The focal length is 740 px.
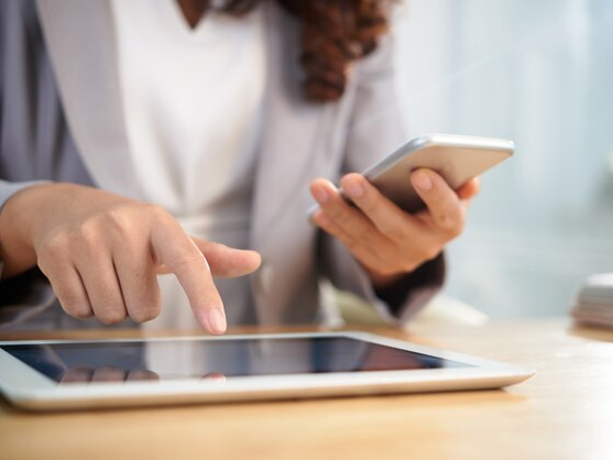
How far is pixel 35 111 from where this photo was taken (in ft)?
2.57

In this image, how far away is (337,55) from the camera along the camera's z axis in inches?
34.8

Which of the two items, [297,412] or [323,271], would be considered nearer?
[297,412]

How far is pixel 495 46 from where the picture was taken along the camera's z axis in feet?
6.17

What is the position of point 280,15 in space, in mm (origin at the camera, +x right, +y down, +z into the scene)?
(-33, -264, 909)

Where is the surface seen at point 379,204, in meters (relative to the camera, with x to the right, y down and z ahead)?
(0.06, -0.02, 0.58)

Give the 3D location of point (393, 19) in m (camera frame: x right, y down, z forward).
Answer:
(0.12, -0.30, 1.05)

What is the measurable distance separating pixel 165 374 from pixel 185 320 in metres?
0.53

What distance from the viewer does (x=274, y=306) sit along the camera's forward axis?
2.67ft

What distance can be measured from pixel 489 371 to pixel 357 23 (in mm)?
667

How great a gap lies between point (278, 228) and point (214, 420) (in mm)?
557

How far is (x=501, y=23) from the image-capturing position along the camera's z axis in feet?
6.06

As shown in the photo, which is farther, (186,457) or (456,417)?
(456,417)

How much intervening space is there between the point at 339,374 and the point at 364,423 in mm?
49

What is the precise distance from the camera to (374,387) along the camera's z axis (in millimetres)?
326

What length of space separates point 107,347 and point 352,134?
0.57 m

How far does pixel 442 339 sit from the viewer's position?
0.59m

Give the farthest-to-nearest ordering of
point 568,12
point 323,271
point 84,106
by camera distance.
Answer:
1. point 568,12
2. point 323,271
3. point 84,106

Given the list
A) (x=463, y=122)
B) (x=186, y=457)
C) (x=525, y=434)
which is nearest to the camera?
(x=186, y=457)

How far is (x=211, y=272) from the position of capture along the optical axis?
0.45 meters

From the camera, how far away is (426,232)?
24.6 inches

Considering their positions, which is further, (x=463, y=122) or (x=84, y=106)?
(x=463, y=122)

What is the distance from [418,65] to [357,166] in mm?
1181
